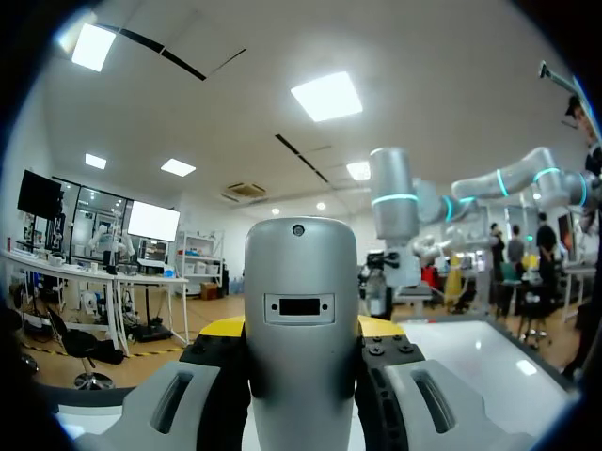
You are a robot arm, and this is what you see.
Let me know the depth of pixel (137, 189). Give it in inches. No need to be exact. It's 152 inches away.
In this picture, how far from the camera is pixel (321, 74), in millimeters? It's about 1483 millimeters away.
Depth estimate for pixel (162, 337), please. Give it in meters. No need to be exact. Its depth is about 1.56 meters.
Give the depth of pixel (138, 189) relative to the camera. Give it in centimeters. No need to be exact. 387 centimeters, roughly.
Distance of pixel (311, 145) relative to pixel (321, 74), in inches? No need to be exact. About 50 inches apart.
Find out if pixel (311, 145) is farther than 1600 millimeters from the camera Yep
